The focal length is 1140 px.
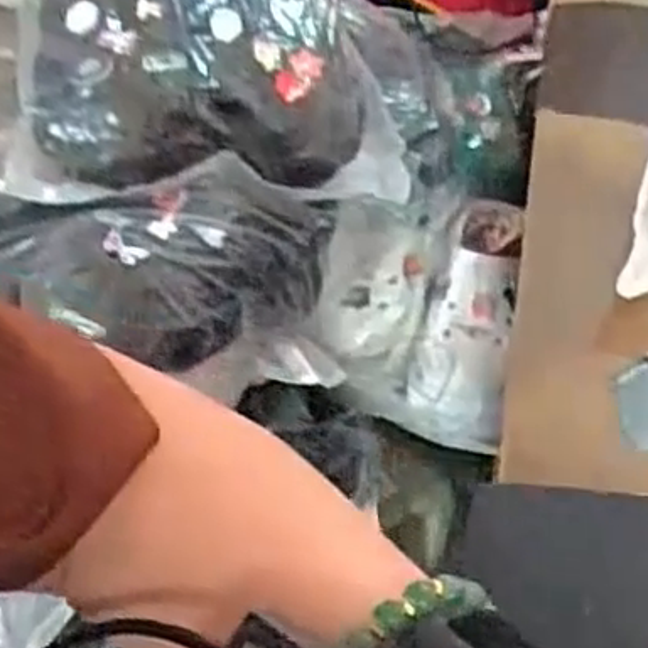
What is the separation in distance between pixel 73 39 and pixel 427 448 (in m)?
0.42

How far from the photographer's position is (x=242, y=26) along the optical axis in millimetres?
811

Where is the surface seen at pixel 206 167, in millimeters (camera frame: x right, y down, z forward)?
(-79, -106, 794)

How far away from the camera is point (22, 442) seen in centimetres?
35.3

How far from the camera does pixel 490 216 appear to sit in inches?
39.91

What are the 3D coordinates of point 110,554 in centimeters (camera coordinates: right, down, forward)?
(-7.0, 7.6, 37.8)

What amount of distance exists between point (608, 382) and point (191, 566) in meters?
0.43

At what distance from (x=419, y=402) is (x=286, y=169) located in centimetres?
23.1

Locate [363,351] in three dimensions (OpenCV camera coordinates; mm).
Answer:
(32, 23, 932)

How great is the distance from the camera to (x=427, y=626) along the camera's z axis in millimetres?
312

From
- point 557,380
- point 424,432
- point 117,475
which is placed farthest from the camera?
point 424,432

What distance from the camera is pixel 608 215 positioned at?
0.83 metres

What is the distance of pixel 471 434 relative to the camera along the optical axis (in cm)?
92.9

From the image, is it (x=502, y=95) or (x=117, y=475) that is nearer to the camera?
(x=117, y=475)

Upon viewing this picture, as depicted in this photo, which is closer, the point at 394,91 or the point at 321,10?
the point at 321,10

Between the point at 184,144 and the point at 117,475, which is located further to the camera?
the point at 184,144

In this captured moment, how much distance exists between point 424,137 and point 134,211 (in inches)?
11.18

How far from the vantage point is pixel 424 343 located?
929 mm

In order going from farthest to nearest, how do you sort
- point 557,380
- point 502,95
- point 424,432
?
1. point 502,95
2. point 424,432
3. point 557,380

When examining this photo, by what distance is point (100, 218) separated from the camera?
755mm

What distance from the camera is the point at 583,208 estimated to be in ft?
2.75

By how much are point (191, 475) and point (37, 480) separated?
0.05 metres

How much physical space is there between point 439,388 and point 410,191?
0.536 ft
